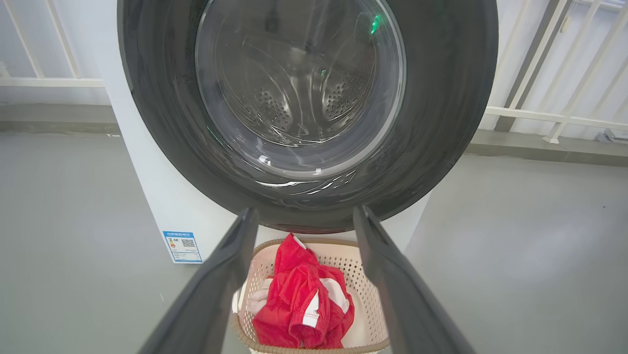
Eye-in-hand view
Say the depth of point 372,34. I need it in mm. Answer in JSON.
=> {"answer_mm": 355}
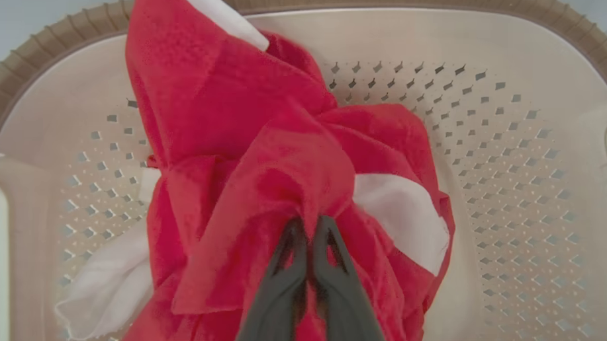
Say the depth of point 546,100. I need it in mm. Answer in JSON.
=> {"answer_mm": 158}
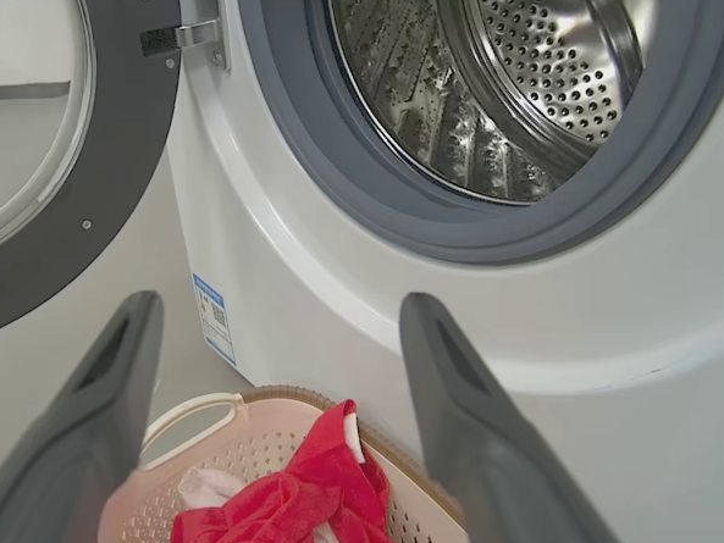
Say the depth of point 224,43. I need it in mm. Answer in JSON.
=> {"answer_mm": 508}
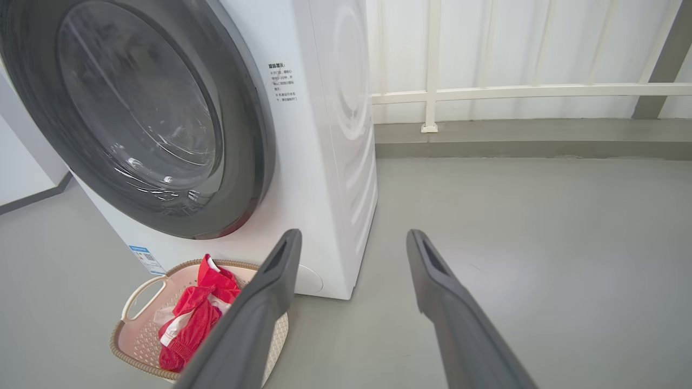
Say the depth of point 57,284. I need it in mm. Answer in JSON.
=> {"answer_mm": 863}
